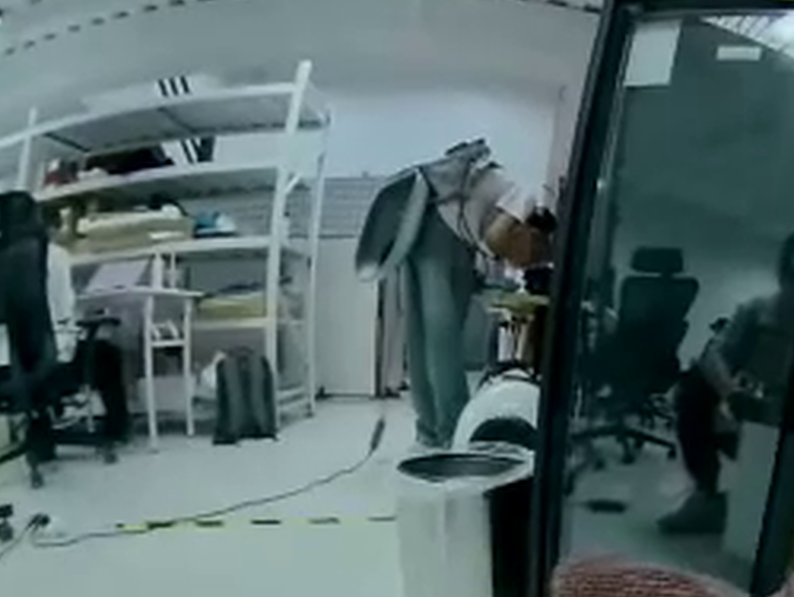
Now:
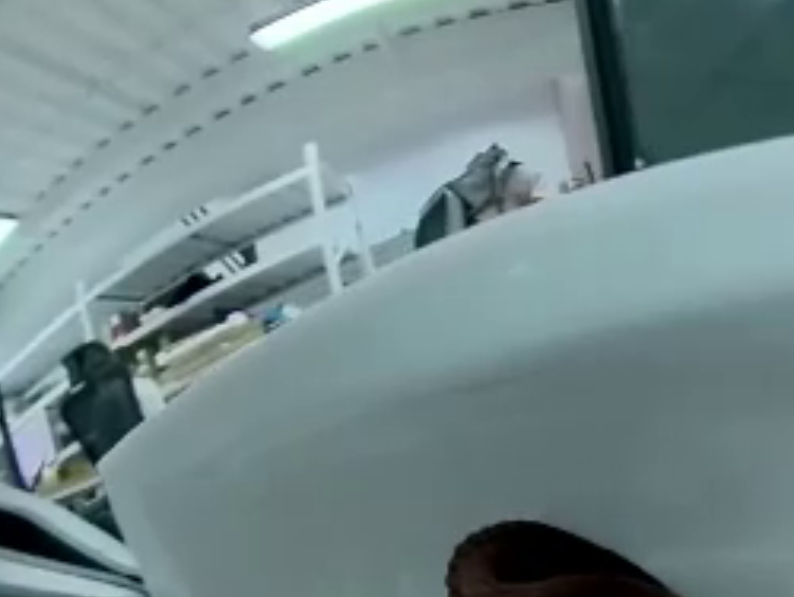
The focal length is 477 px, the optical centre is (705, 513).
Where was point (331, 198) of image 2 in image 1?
[306, 121]
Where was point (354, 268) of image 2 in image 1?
[302, 201]
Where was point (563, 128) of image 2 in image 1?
[554, 138]
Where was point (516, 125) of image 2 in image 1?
[510, 113]
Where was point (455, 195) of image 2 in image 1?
[425, 179]
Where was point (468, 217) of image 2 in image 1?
[429, 205]
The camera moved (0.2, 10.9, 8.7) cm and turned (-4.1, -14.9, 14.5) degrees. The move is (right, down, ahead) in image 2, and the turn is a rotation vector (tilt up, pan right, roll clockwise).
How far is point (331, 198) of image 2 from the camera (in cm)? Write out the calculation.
In image 1: (306, 121)
Lens distortion: too large to triangulate
Depth ≈ 228.0 cm
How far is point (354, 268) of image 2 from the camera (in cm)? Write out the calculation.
In image 1: (302, 201)
Lens distortion: too large to triangulate
Depth ≈ 257.9 cm
